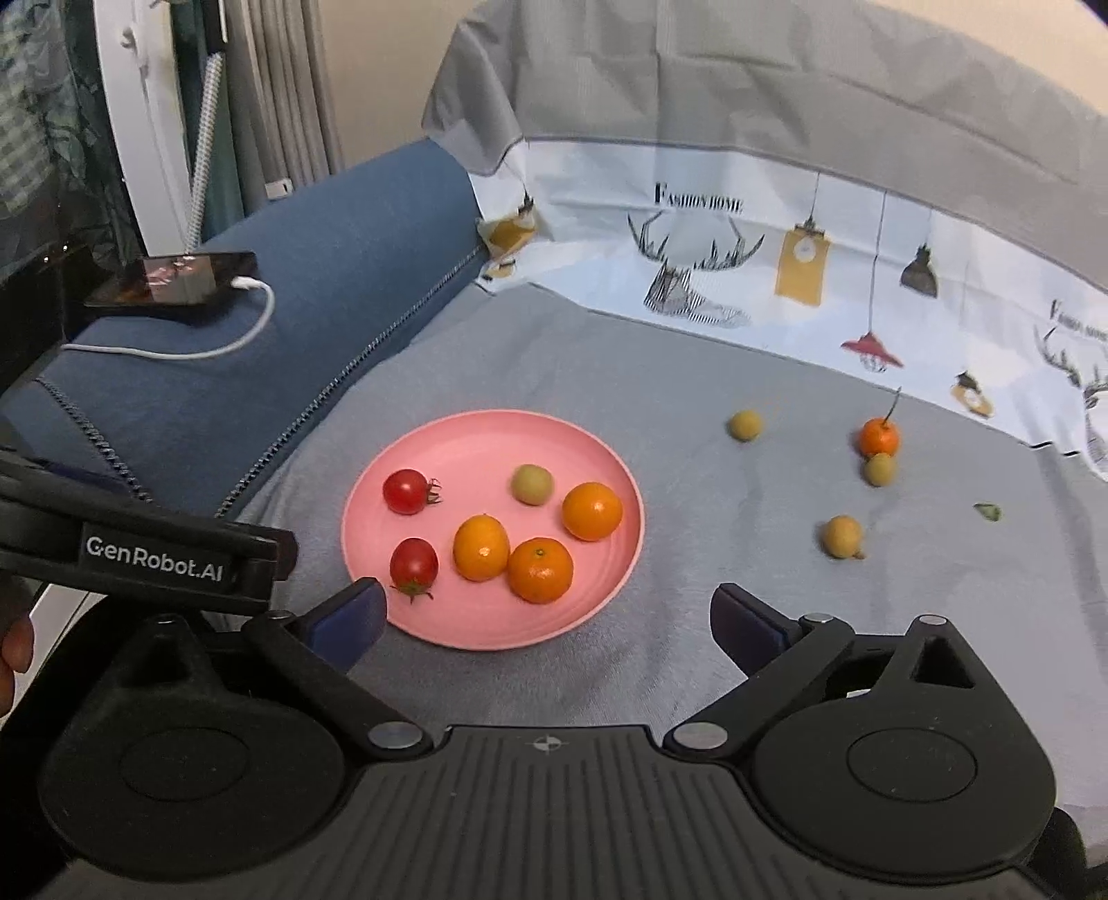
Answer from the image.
Prompt: Grasp planning: width of the pink plate, in inches? No need to be exact.
Response: 8 inches.

Prompt: Could you estimate how far the pink plate is from the camera, in inches? No need to be exact.
Response: 15 inches.

Prompt: depth of the yellow-green fruit at pixel <532, 485>
I need it in inches. No need to be exact.
Response: 14 inches.

